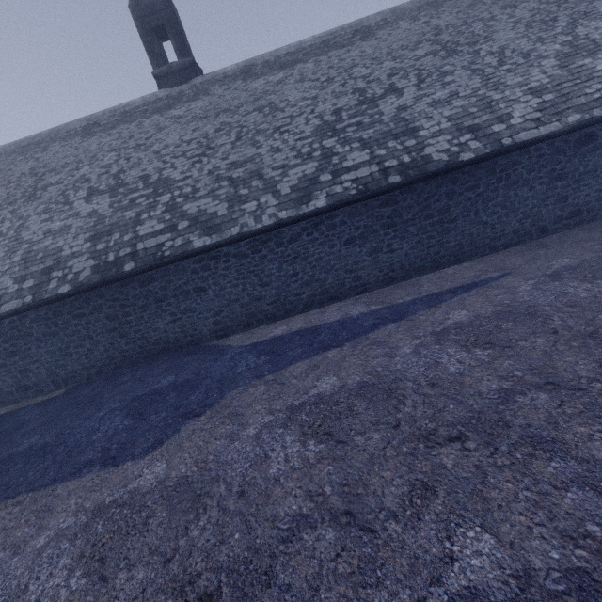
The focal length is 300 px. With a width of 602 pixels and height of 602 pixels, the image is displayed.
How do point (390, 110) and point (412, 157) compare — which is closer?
point (412, 157)

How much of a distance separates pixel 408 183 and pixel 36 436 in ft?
38.0

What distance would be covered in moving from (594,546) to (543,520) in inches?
13.9

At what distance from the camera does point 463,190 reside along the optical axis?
8602 mm

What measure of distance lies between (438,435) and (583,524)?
1.50 metres

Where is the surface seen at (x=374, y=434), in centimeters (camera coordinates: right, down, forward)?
(107, 193, 438)

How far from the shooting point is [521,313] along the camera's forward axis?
5973 mm

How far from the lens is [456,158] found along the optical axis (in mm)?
8266

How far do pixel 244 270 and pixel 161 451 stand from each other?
513 centimetres

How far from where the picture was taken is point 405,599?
264cm

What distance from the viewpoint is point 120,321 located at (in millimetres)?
9250

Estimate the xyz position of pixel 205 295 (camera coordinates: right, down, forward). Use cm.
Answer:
(-290, -16, 915)

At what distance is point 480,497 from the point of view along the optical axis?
10.5 ft

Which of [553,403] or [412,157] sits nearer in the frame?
[553,403]

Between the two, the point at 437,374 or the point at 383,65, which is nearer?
the point at 437,374

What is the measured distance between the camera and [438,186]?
853 centimetres

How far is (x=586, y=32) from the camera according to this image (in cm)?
955

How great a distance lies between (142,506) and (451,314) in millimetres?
6736

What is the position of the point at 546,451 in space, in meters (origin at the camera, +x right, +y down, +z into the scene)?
(2.78, 1.72, 3.42)

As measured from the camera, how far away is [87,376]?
9.79 m

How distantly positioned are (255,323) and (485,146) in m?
8.29

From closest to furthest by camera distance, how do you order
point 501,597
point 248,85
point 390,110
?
point 501,597
point 390,110
point 248,85

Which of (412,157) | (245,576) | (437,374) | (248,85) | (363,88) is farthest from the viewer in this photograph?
(248,85)
